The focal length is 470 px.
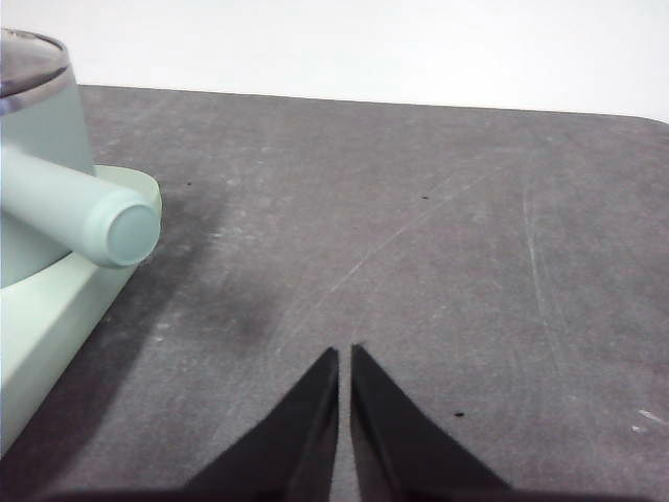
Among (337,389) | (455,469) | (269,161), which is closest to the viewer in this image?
(455,469)

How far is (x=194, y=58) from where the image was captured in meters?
0.667

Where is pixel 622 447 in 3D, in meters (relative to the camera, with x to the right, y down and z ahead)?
(0.141, 0.100, 0.238)

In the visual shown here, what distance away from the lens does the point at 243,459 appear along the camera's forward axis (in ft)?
0.240

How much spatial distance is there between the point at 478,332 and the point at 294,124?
0.390 metres

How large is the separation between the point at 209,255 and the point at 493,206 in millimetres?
262

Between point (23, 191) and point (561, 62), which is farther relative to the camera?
point (561, 62)

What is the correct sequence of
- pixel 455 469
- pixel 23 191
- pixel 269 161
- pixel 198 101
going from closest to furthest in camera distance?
1. pixel 455 469
2. pixel 23 191
3. pixel 269 161
4. pixel 198 101

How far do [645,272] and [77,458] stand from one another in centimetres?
39.4

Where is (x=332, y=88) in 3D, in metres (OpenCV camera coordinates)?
(-0.014, -0.234, 0.683)

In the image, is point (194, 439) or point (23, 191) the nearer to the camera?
point (23, 191)

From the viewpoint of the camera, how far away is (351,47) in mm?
653

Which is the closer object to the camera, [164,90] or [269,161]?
[269,161]

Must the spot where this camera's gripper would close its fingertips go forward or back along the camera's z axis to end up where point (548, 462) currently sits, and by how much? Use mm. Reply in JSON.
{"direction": "forward", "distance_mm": 106}

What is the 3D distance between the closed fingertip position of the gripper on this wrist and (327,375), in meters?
0.021

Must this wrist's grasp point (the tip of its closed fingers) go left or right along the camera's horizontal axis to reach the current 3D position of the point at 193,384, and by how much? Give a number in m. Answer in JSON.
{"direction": "left", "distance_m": 0.082}

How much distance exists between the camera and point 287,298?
0.318 meters

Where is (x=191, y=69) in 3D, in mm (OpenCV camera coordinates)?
(-215, -257, 675)

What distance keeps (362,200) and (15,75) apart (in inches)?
10.86

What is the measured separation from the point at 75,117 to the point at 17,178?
0.224 ft

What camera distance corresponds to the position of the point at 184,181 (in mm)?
452

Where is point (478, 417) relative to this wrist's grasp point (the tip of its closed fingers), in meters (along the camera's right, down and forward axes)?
(0.070, 0.058, 0.125)

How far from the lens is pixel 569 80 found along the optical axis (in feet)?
2.196

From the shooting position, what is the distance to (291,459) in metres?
0.073

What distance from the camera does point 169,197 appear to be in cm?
42.5

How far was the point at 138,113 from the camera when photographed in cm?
59.7

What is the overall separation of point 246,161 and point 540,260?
304 mm
